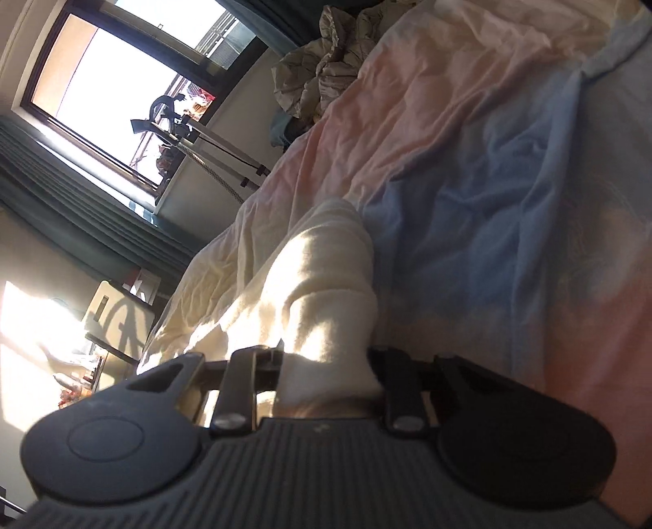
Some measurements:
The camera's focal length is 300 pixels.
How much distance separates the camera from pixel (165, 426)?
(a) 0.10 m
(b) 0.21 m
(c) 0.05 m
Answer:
(c) 0.05 m
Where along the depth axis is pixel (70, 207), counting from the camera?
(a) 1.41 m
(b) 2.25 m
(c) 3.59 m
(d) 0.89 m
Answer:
(a) 1.41 m
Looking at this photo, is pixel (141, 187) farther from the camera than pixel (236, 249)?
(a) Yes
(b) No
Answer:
(a) Yes
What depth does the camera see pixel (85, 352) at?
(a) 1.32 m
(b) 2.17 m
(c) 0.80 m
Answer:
(a) 1.32 m
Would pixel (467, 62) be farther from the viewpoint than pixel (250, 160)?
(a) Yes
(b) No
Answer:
(b) No
